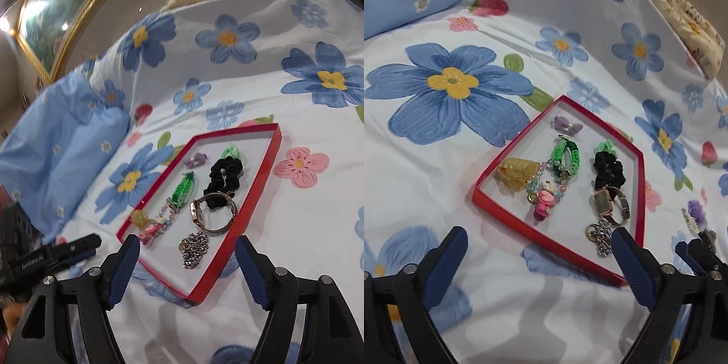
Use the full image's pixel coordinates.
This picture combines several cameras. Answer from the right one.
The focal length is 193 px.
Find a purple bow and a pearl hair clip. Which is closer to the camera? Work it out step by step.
Purple bow: pixel (567, 125), depth ≈ 31.9 cm
Pearl hair clip: pixel (691, 221), depth ≈ 39.1 cm
Comparison: 31.9 < 39.1
Closer: purple bow
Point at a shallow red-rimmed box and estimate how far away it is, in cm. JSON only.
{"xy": [640, 195], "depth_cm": 29.4}
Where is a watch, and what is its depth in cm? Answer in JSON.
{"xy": [605, 205], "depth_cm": 24.5}
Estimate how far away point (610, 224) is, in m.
0.25
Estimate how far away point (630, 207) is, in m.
0.29
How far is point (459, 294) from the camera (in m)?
0.09
